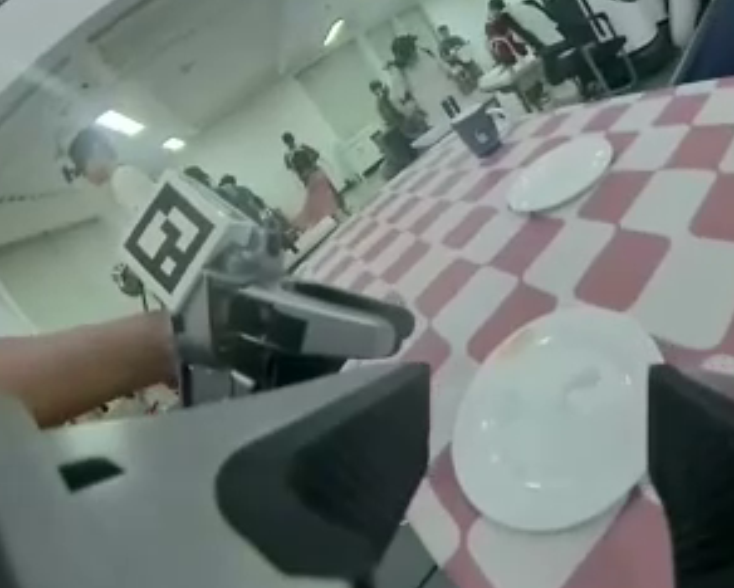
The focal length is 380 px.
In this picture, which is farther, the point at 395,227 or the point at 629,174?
the point at 395,227

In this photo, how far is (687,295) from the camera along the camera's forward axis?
0.648ft

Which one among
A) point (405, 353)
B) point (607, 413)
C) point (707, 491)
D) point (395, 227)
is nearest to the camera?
point (707, 491)

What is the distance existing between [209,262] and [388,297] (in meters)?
0.320

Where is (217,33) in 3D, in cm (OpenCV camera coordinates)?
(-183.1, -257.8, 369.3)

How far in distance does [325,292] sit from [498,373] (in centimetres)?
14.0

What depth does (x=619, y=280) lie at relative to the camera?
25.5cm

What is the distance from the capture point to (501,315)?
34.3 centimetres

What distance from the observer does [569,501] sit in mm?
185

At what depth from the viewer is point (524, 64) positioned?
2456mm

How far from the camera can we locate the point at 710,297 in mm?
181

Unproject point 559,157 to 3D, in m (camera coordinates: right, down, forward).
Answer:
(0.254, -0.182, 0.448)

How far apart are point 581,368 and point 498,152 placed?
531 mm

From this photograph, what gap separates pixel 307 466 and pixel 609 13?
2979 mm

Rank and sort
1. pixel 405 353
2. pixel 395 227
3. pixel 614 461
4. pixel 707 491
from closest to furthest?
pixel 707 491, pixel 614 461, pixel 405 353, pixel 395 227

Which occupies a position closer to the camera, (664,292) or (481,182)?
(664,292)

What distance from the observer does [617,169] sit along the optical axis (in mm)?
345

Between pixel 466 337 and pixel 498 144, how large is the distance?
462mm

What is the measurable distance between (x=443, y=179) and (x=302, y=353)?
1.921 feet

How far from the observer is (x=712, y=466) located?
0.052m

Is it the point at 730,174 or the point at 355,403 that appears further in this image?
the point at 730,174

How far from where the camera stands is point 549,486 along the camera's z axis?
20.1cm

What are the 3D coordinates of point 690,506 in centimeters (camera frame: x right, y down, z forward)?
(6.0, 5.1, 6.0)
